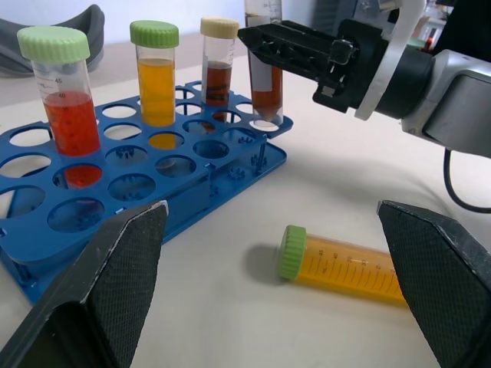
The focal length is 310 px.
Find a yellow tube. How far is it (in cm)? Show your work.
Pixel: (312, 261)
Edges: (339, 291), (351, 244)
Apparent size = √((351 - 339)² + (291 - 244)²) = 49 px
Real size ≈ 3.1 cm
Distance from the camera = focal length × real size / apparent size = 310 × 3.1 / 49 = 19.6 cm
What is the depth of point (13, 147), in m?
0.20
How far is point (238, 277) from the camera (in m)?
0.20
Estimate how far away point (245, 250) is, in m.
0.21
